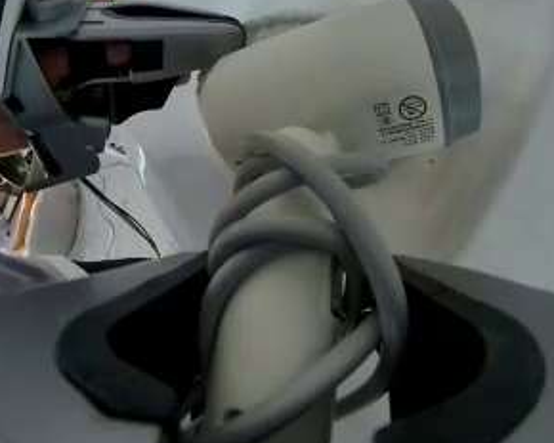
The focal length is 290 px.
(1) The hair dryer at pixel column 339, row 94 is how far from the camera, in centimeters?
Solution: Roughly 8.7 centimeters from the viewpoint.
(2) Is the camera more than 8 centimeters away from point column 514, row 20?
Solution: yes
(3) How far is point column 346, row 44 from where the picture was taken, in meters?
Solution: 0.081 meters, roughly.
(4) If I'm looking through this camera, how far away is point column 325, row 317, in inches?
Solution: About 3.2 inches.
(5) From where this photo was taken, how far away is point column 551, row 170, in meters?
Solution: Close to 0.169 meters.
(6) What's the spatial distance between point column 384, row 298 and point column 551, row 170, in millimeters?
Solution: 209 millimeters
